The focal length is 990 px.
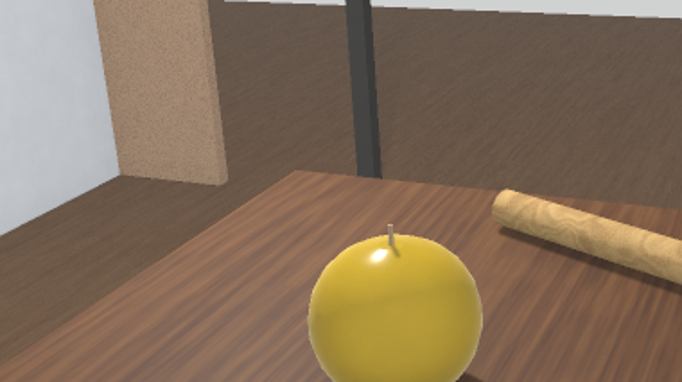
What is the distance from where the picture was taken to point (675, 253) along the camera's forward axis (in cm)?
55.8

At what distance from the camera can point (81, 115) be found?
288.5 cm

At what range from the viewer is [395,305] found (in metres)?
0.44

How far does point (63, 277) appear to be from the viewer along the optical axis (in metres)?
2.41
